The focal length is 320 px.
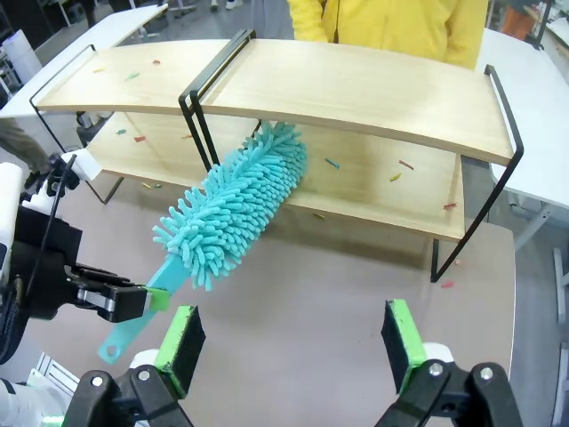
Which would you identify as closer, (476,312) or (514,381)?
(476,312)

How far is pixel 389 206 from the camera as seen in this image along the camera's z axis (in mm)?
490

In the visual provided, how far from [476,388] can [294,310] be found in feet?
1.686

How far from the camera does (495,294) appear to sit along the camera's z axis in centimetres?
54.3

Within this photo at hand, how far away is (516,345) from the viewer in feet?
3.780

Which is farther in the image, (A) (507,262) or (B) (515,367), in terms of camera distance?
(B) (515,367)

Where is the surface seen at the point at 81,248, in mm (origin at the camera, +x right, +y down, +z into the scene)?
(-507, 71, 688)

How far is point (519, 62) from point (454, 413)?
5.071 feet

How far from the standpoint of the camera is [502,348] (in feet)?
1.581

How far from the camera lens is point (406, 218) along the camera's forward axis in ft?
1.561

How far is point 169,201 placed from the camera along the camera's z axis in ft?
2.438

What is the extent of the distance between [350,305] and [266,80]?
0.410m

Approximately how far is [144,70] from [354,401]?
65.8cm

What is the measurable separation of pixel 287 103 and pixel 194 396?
1.637 feet

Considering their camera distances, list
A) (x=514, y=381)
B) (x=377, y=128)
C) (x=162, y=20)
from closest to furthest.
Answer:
(x=377, y=128)
(x=514, y=381)
(x=162, y=20)

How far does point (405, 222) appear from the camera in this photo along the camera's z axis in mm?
471

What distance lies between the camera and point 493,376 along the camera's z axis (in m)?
0.077

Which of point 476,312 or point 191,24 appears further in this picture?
point 191,24

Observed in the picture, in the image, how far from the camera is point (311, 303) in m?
0.580

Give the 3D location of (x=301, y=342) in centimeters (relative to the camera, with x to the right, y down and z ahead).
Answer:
(3.0, 21.7, 54.1)

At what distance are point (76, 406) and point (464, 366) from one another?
0.603 metres

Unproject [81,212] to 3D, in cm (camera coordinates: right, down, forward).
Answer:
(-55.2, -2.1, 75.2)

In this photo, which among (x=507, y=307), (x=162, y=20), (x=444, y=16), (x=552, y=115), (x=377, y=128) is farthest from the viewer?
(x=162, y=20)
